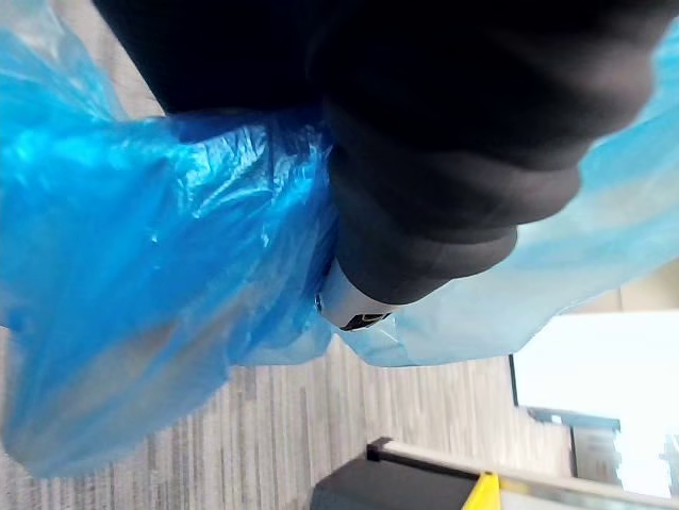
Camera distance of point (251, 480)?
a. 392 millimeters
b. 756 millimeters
b. 756 millimeters
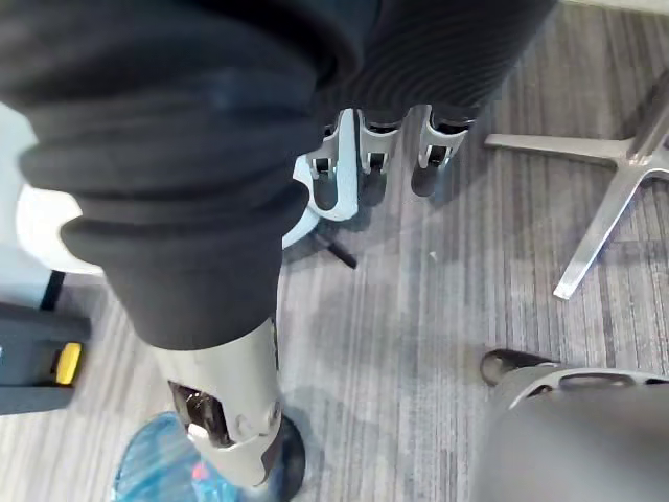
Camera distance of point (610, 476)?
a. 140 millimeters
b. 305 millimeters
a. 140 millimeters
